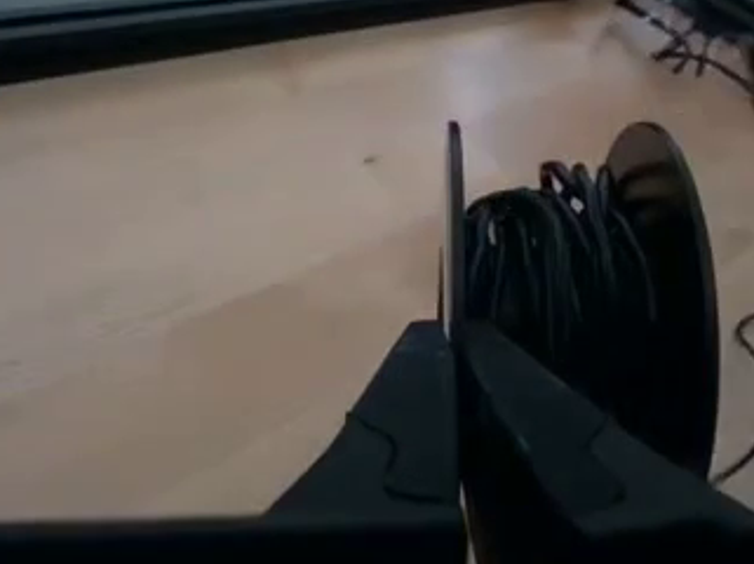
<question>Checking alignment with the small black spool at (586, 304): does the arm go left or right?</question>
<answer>Right, that's it.</answer>
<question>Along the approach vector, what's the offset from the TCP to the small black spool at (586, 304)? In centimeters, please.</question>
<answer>1.8 cm from the fingertips.</answer>
